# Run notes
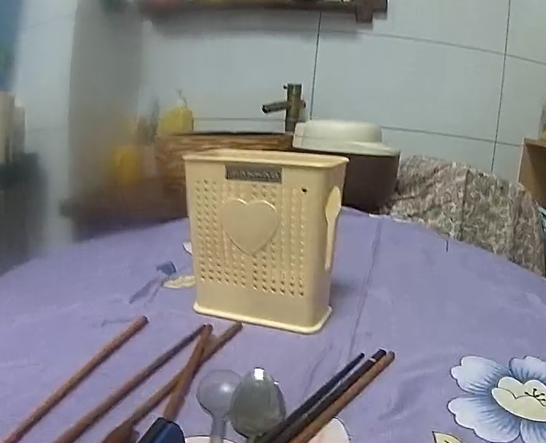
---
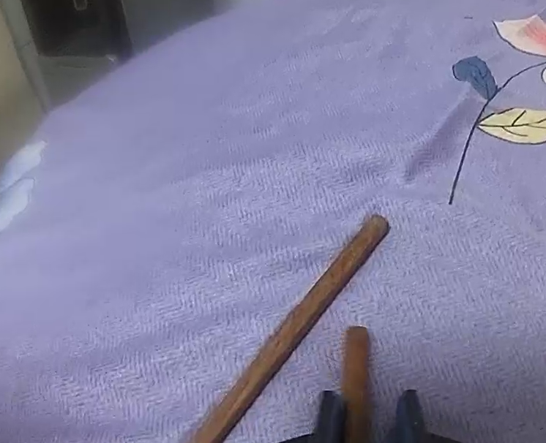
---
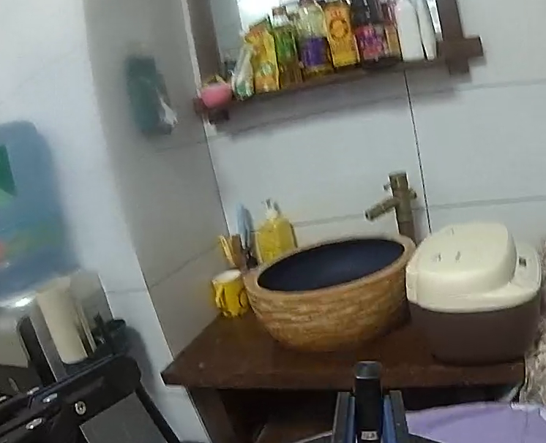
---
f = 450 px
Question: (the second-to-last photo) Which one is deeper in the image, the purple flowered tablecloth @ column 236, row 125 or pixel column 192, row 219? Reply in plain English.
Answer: My answer is the purple flowered tablecloth @ column 236, row 125.

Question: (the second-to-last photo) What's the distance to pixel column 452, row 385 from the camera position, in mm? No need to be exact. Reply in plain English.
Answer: Looks like 118mm.

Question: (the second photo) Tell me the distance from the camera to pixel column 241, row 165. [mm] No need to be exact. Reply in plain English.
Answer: 202mm, roughly.

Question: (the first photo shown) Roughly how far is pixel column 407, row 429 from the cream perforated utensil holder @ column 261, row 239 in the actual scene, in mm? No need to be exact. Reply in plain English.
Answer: They're about 202mm apart.

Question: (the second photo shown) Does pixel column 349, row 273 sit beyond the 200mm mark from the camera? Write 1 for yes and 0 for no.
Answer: 0

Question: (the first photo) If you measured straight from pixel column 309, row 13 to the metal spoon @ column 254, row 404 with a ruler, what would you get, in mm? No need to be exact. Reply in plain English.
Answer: I'd say 1300mm.

